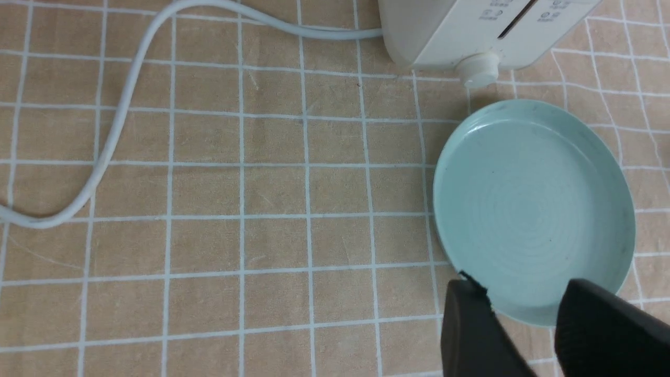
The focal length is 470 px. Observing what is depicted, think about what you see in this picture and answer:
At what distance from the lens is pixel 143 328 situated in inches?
11.53

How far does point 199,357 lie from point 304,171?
0.476 feet

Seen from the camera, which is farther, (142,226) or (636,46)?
(636,46)

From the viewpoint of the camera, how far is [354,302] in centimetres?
33.9

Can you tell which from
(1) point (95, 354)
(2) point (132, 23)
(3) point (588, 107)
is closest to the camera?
(1) point (95, 354)

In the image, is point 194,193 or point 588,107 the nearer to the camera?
point 194,193

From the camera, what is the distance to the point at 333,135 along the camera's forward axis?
368 mm

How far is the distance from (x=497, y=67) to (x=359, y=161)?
132 mm

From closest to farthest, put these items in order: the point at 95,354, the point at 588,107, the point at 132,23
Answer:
the point at 95,354, the point at 132,23, the point at 588,107

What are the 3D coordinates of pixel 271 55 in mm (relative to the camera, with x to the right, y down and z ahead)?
(-52, -108, 367)

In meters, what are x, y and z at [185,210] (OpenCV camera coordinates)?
(-0.103, 0.011, 0.318)

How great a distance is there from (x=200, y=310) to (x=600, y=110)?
41.5cm

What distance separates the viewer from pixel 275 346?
0.315 m

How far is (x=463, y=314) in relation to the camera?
0.319 feet

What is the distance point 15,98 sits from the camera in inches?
11.90

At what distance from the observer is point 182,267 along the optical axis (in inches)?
12.15

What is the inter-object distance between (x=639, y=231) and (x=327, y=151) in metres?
0.310

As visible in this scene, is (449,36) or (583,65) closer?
(449,36)

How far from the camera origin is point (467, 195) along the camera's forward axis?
37.9cm

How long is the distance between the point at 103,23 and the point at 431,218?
27.8 cm

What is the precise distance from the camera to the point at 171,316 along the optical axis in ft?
0.982

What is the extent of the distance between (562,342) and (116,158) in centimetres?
28.9

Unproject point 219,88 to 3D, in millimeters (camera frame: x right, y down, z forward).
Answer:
(-87, -78, 347)
